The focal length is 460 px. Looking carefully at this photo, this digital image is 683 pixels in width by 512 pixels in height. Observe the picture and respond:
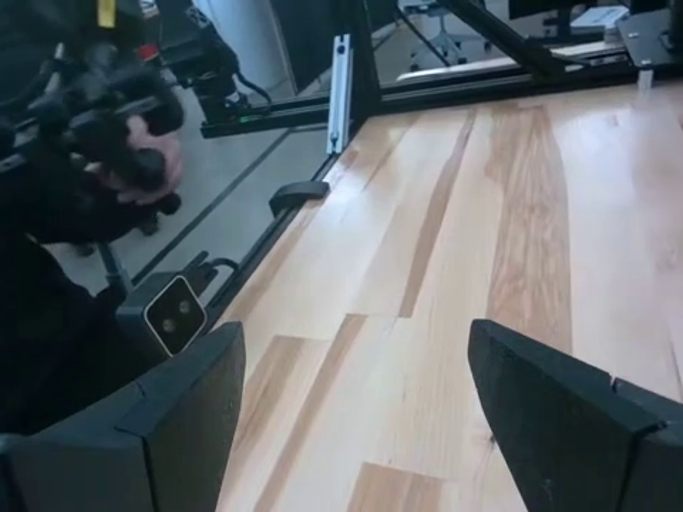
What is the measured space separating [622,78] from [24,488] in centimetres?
61.8

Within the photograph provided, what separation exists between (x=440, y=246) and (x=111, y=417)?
310mm

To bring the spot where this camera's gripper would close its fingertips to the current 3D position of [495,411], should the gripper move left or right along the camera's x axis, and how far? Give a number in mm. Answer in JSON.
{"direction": "right", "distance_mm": 27}

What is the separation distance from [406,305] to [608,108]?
0.334m

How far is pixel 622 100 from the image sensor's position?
48.4 centimetres

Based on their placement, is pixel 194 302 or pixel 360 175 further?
pixel 360 175

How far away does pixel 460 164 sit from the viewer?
17.86 inches

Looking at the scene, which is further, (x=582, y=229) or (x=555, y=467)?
(x=582, y=229)

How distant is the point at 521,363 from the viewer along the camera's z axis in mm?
85

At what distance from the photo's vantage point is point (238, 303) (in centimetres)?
35.2

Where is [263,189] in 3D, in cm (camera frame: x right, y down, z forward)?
(-9.0, -7.6, 52.9)

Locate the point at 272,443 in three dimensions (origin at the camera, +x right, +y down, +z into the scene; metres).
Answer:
(-0.037, 0.099, 0.242)

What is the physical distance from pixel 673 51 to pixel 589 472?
0.577 metres

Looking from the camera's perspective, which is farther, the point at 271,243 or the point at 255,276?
the point at 271,243

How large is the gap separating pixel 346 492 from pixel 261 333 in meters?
0.131

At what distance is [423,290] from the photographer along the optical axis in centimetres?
31.5

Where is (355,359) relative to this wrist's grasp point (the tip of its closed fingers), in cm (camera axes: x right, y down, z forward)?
(0.4, 4.3, 16.9)

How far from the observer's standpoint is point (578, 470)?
7.2 centimetres

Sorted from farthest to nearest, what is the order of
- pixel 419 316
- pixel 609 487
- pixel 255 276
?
pixel 255 276 > pixel 419 316 > pixel 609 487

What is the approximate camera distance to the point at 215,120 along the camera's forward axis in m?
0.713

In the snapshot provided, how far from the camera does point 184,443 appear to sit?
0.068 metres

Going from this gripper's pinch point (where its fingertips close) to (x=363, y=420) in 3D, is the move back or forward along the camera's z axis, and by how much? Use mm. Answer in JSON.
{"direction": "forward", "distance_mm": 132}

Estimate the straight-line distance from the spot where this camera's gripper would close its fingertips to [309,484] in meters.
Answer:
0.143

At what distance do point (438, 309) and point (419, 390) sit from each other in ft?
0.209

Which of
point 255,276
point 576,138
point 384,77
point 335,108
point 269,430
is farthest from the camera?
point 384,77

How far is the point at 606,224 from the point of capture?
32.9cm

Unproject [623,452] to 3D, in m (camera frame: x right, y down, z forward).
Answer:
(0.037, 0.026, 0.063)
